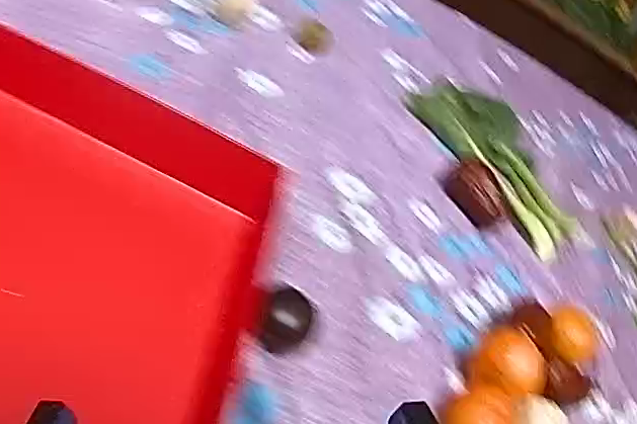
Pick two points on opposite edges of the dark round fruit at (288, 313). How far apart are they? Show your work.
Actual size ≈ 2.6 cm
Edge pixels: (279, 352), (295, 288)
Size in the image = √((295 - 279)² + (352 - 288)²) = 66 px
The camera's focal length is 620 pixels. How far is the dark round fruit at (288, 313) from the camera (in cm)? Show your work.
Distance from the camera = focal length × actual size / size in the image = 620 × 2.6 / 66 = 24.4 cm
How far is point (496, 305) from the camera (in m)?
0.334
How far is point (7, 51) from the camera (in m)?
0.260
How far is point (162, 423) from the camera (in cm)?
20.6
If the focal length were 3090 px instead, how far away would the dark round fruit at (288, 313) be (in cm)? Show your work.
Distance from the camera = focal length × actual size / size in the image = 3090 × 2.6 / 66 = 121.7 cm
